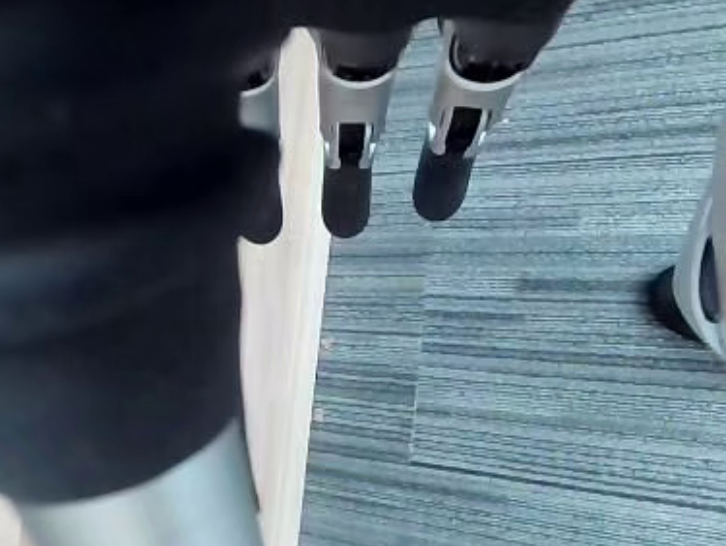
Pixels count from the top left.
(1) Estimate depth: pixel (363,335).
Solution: 65.2 cm
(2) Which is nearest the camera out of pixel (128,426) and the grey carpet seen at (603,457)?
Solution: pixel (128,426)
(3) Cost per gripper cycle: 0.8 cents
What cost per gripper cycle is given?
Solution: The cost given is 0.8 cents per gripper cycle.
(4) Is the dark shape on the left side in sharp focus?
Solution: No, it's blurry
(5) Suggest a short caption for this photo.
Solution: Robot hand above a striped floor
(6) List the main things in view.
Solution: Robot fingers, striped blue-grey carpet, pale wood-like strip
